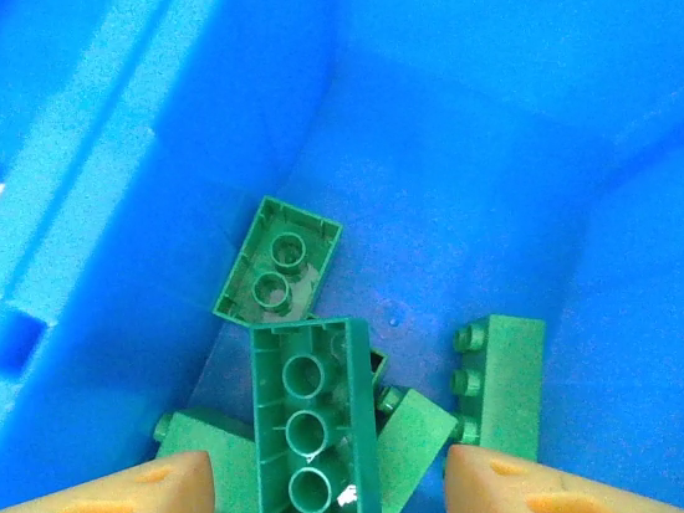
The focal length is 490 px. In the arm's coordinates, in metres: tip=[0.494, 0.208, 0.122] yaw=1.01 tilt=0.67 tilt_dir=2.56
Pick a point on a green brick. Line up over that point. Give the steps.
Green brick: at (495, 384)
Going straight down, the gripper lands at: (327, 449)
Offset right in the image ≈ 0.056 m
Offset up in the image ≈ 0.018 m
Image right, in the arm's axes = (cos(yaw), sin(yaw)) = (cos(1.01), sin(1.01)) = (0.532, 0.847)
Image up, in the arm's axes = (-sin(yaw), cos(yaw)) = (-0.847, 0.532)
Move = offset right × image right + offset up × image up = 0.056 × (0.532, 0.847) + 0.018 × (-0.847, 0.532) = (0.015, 0.057) m
New position = tip + move = (0.494, 0.208) + (0.015, 0.057) = (0.509, 0.265) m
Distance to move = √(0.015² + 0.057²) = 0.059 m
Lined up to begin with (within 0.02 m)? 0.059 ≥ 0.02, so no
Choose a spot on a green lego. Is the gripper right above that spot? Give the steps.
Green lego: at (280, 266)
Going straight down, the gripper lands at: (327, 449)
Offset right in the image ≈ -0.015 m
Offset up in the image ≈ 0.060 m
Image right, in the arm's axes = (cos(yaw), sin(yaw)) = (cos(1.01), sin(1.01)) = (0.532, 0.847)
Image up, in the arm's axes = (-sin(yaw), cos(yaw)) = (-0.847, 0.532)
Move = offset right × image right + offset up × image up = -0.015 × (0.532, 0.847) + 0.060 × (-0.847, 0.532) = (-0.059, 0.019) m
New position = tip + move = (0.494, 0.208) + (-0.059, 0.019) = (0.435, 0.227) m
Distance to move = √((-0.059)² + 0.019²) = 0.062 m
Lined up (within 0.02 m)? 0.062 ≥ 0.02, so no
